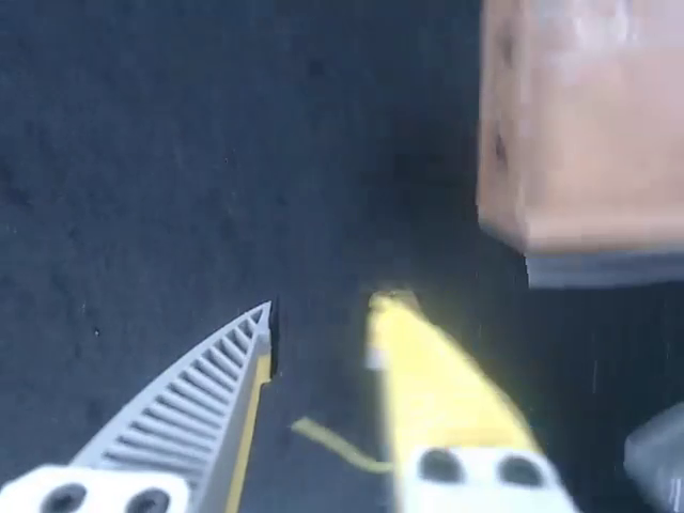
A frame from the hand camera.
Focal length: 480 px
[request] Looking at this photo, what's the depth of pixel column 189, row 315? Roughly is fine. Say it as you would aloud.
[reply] twenty centimetres
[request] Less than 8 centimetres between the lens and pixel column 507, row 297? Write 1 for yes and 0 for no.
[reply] 0
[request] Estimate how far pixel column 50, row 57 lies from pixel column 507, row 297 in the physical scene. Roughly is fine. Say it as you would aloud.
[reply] twenty centimetres
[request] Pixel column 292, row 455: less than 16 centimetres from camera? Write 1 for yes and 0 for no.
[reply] 0
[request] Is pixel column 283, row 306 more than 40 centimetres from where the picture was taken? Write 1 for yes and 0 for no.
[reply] 0
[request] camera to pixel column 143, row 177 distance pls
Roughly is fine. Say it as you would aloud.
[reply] nineteen centimetres
